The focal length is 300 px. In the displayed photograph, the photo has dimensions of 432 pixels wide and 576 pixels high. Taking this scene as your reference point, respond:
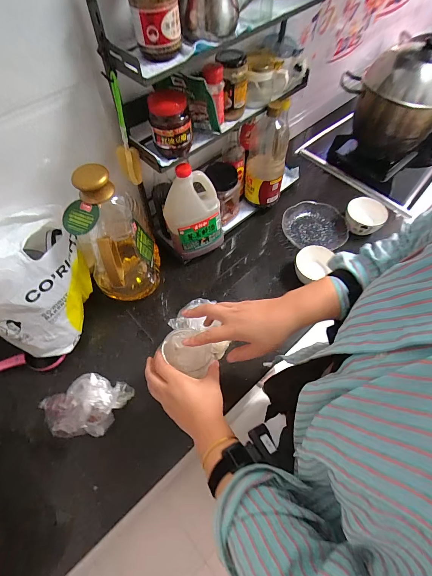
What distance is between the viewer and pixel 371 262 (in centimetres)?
44.7

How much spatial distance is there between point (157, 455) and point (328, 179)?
994mm

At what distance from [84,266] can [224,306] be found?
443mm

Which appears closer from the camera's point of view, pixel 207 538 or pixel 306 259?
pixel 306 259

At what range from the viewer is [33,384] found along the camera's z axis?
2.470 feet

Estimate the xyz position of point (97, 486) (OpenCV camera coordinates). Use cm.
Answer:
(-23.4, 39.1, 58.8)

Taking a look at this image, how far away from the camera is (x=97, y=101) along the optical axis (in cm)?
57.7

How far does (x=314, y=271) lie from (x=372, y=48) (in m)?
0.97

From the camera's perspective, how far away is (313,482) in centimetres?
35.5

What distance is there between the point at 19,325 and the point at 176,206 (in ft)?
1.38

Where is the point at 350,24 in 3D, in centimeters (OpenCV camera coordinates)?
(43.3, -84.5, 96.0)

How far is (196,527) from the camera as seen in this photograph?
1147mm

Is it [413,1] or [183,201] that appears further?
[413,1]

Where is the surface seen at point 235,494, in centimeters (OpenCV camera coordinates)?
(2.3, 23.8, 34.6)

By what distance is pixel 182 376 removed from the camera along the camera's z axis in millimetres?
491

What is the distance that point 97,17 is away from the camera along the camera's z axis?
0.45 m

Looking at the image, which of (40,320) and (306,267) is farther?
(306,267)

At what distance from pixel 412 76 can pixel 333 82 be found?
38.2 cm

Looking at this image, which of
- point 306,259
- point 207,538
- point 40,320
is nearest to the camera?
point 40,320

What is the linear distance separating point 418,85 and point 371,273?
2.355ft

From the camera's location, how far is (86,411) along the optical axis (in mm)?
529

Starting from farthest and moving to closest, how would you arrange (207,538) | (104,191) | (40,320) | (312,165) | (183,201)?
(207,538), (312,165), (183,201), (40,320), (104,191)

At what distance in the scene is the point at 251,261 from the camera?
4.337 ft
